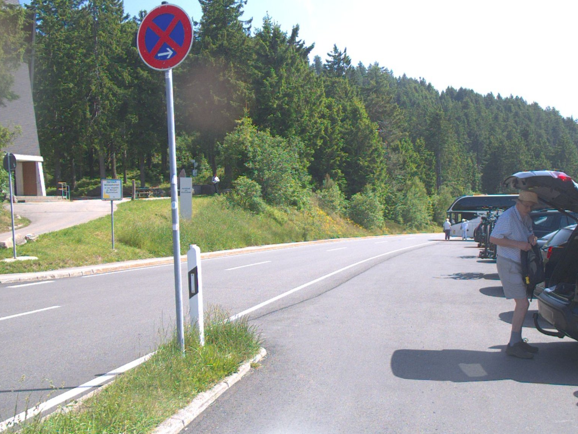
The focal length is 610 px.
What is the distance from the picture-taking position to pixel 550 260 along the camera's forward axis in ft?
21.1

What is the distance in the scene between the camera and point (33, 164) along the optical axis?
150ft

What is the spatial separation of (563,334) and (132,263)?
1689cm

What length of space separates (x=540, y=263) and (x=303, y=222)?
1767 inches

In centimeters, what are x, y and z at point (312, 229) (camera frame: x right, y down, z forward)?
(192, 98, 5090)

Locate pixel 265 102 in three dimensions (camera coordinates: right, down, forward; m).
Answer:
(-2.12, -9.83, 55.38)

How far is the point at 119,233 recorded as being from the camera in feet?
93.1

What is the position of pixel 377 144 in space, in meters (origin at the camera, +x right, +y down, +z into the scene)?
(11.38, -8.84, 77.91)

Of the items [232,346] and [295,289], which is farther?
[295,289]

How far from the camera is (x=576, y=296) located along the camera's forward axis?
6.31 meters

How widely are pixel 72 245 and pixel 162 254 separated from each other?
14.8 ft

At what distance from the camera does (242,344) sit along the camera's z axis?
6411 mm

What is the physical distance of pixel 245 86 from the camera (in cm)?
5642

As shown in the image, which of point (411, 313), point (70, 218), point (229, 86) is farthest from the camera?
point (229, 86)

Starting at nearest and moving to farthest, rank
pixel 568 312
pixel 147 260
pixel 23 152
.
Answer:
pixel 568 312, pixel 147 260, pixel 23 152

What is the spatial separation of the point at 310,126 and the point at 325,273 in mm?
46049

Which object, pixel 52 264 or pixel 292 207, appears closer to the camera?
pixel 52 264

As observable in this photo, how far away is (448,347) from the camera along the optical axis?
7102mm

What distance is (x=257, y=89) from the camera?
57.1 m

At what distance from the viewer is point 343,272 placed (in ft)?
54.5

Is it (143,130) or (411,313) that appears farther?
(143,130)

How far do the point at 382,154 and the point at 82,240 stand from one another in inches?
2217

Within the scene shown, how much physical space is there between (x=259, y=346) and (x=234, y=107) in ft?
165
